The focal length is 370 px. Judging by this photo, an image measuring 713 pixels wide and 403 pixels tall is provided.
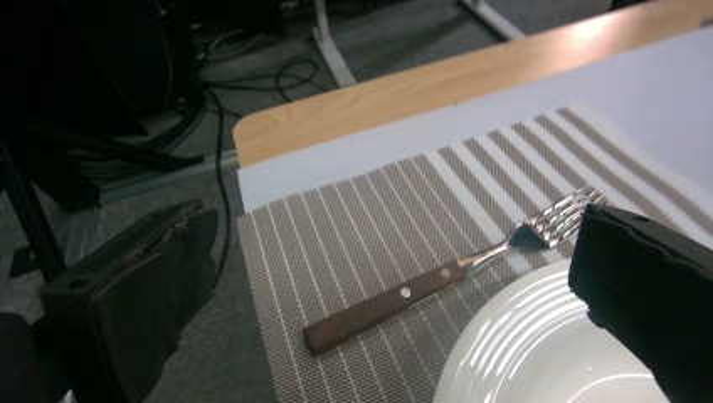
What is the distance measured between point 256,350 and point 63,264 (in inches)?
21.75

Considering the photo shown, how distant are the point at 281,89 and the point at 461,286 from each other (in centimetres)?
135.2

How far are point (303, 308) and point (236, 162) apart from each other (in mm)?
1065

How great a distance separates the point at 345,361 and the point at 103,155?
1.145 m

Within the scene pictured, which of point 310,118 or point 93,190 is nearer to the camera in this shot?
point 310,118

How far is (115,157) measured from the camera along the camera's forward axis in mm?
1061

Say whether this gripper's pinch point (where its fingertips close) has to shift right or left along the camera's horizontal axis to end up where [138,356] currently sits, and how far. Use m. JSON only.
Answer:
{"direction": "left", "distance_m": 0.046}

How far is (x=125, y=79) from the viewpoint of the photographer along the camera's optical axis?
3.693 ft

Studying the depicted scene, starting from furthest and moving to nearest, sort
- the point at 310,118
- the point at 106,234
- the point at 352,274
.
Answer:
the point at 106,234, the point at 310,118, the point at 352,274

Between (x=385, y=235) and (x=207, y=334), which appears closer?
(x=385, y=235)

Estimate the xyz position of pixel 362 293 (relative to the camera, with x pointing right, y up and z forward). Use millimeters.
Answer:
(4, -55, 221)

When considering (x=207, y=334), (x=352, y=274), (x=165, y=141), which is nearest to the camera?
(x=352, y=274)

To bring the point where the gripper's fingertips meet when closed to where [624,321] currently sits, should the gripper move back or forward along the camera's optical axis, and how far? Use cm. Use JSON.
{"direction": "back", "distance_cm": 3.9}

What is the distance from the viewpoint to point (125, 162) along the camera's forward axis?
3.818ft

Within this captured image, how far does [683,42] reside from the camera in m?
0.355

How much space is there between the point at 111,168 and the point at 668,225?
1.367m

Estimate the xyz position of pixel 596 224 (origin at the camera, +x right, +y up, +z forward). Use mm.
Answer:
(53, -5, 81)

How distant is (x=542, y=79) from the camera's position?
0.338 meters

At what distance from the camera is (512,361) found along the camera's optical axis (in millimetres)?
165

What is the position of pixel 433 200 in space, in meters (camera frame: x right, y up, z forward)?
(0.054, 0.001, 0.260)

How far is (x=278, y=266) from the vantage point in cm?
23.7

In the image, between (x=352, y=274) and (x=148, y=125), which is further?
(x=148, y=125)

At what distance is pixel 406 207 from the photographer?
25.7 cm

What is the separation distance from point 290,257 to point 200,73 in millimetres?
1552

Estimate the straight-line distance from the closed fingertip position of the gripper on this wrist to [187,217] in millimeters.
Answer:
58

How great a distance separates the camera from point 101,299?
5.3 centimetres

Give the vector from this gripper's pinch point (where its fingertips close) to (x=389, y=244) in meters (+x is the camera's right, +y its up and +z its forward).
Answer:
(0.012, -0.020, 0.127)
